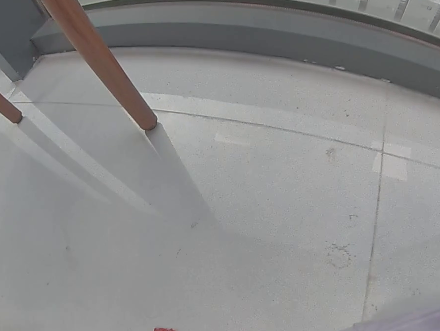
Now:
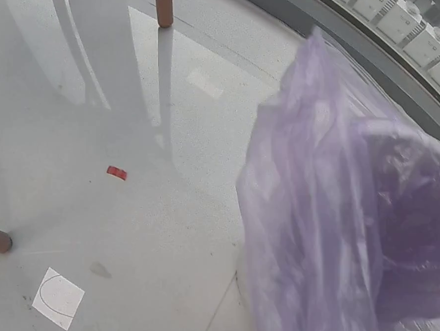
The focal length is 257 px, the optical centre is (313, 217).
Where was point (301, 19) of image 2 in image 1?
[291, 41]
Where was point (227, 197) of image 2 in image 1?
[304, 316]
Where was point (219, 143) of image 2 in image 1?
[268, 250]
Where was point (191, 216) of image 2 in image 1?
out of view
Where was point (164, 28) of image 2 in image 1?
[151, 130]
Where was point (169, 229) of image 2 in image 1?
out of view
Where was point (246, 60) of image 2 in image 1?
[257, 125]
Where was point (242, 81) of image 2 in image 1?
[263, 155]
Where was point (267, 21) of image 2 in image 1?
[259, 64]
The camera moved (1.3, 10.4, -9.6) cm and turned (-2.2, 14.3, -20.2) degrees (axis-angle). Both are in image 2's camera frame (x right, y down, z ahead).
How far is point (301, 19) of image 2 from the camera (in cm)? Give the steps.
Match in image 1: (291, 41)
Lens distortion: too large to triangulate
Depth ≈ 42.8 cm
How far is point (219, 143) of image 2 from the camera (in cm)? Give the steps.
Match in image 1: (268, 250)
Lens distortion: too large to triangulate
Depth ≈ 36.0 cm
